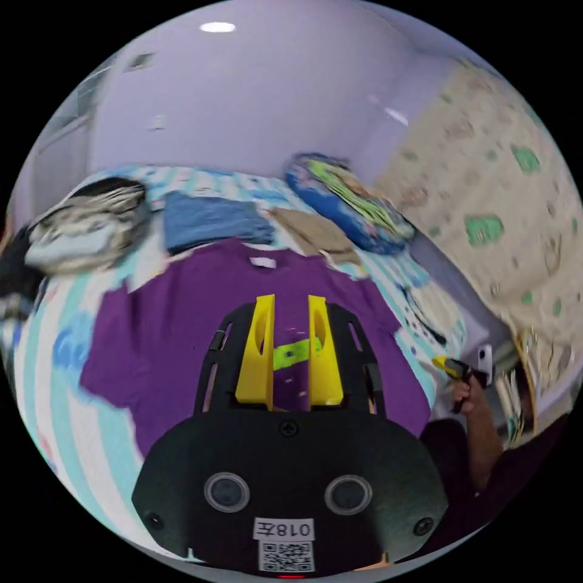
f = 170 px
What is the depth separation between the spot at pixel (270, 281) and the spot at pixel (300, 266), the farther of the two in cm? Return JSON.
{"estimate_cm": 9.1}
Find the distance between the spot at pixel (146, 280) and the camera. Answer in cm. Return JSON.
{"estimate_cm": 30.6}
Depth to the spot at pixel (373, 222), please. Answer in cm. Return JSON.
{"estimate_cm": 81.3}
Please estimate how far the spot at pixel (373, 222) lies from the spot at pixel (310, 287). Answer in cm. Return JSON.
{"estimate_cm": 62.1}
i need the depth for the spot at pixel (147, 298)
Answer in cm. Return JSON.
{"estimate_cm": 27.3}
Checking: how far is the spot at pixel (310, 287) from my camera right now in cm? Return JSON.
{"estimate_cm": 49.3}
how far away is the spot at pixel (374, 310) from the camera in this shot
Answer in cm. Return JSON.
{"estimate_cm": 52.7}
